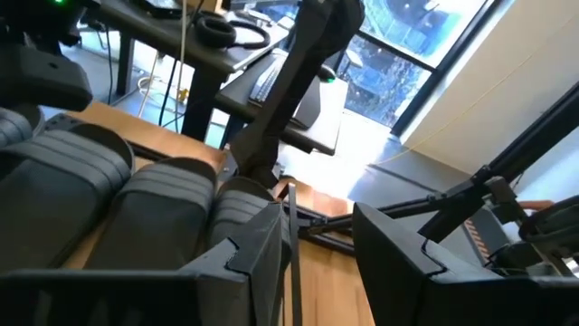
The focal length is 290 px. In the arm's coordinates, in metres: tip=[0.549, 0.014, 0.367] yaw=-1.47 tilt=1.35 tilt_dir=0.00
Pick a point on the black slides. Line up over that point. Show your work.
Black slides: at (120, 196)
Spot straight below the gripper: below the image
Error right in the image ≈ -0.123 m
Error up in the image ≈ 0.145 m
Image right, in the arm's axes = (cos(yaw), sin(yaw)) = (cos(-1.47), sin(-1.47)) = (0.101, -0.995)
Image up, in the arm's axes = (-sin(yaw), cos(yaw)) = (0.995, 0.101)
Move = error right × image right + error up × image up = -0.123 × (0.101, -0.995) + 0.145 × (0.995, 0.101) = (0.132, 0.137) m
New position = tip + move = (0.549, 0.014) + (0.132, 0.137) = (0.681, 0.151) m
Length of the move = √(0.132² + 0.137²) = 0.190 m
Lined up before the move (within 0.02 m)? 0.190 ≥ 0.02, so no
